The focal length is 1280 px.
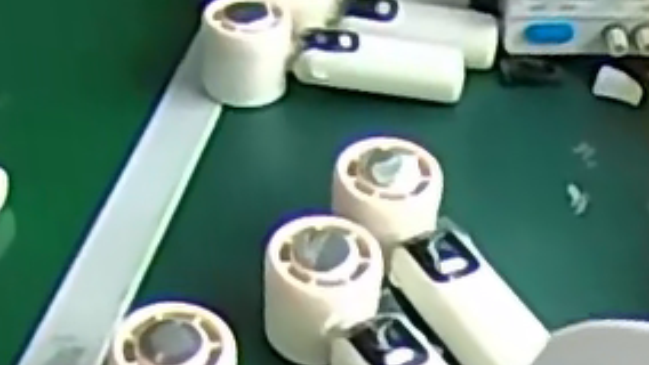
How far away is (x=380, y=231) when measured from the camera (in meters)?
0.66

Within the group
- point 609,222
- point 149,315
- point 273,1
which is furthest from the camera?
point 273,1

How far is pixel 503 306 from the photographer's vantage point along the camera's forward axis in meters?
0.63

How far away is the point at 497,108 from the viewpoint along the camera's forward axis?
828 millimetres

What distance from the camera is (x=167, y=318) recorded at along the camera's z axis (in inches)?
22.80

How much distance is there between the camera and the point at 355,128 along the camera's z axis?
840mm

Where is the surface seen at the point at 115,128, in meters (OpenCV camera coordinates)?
(-0.137, -0.035, 0.833)

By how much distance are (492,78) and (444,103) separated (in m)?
0.04

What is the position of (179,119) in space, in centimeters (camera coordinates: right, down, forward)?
(-9.4, -4.1, 83.2)

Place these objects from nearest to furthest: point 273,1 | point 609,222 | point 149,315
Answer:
1. point 149,315
2. point 609,222
3. point 273,1

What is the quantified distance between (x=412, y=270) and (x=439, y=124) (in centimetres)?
19.8

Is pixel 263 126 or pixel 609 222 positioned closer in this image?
pixel 609 222

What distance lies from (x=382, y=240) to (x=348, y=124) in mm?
197

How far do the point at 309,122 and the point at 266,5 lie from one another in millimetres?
80

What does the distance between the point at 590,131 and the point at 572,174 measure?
0.168 feet

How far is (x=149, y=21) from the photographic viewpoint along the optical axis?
3.177 feet

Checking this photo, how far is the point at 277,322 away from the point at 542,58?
31.8 cm

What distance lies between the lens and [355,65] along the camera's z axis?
2.675 ft

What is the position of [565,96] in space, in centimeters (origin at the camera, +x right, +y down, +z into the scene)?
(15.6, -5.6, 84.2)

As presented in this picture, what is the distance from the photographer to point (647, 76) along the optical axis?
838 millimetres

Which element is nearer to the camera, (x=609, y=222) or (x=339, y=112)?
(x=609, y=222)

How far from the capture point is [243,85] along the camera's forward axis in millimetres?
823
